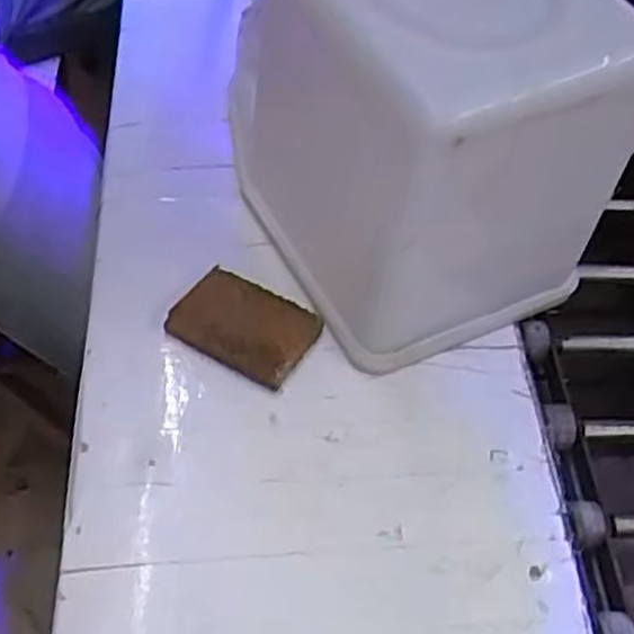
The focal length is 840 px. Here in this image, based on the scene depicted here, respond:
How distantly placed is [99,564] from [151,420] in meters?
0.075

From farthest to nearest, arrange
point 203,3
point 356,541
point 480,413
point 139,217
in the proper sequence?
point 203,3 → point 139,217 → point 480,413 → point 356,541

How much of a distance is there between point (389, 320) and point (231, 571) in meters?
0.140

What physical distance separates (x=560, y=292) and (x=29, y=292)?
379 mm

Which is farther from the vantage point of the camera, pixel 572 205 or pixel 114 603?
pixel 572 205

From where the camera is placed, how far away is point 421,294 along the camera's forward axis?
1.349ft

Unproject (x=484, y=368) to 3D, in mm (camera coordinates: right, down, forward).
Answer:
(88, 27, 445)

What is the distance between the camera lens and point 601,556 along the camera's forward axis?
0.436 meters

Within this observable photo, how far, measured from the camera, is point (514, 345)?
0.458 meters

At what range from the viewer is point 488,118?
1.074 feet

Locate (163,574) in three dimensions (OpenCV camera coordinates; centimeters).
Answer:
(-6.7, 11.3, 36.3)

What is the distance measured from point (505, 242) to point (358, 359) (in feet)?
0.304

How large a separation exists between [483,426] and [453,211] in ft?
0.390

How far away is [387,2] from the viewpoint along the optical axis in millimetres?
363

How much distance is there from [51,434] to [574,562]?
3.158 feet

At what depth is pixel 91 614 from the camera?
349 mm

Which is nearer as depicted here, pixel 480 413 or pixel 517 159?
pixel 517 159

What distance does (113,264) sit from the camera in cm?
46.8

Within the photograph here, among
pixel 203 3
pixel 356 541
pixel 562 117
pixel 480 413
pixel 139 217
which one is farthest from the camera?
pixel 203 3

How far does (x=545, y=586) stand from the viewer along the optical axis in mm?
379

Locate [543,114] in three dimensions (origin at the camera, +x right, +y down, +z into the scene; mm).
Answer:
(89, -80, 339)

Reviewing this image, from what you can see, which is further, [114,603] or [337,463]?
[337,463]

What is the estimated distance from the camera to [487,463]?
41.0 cm
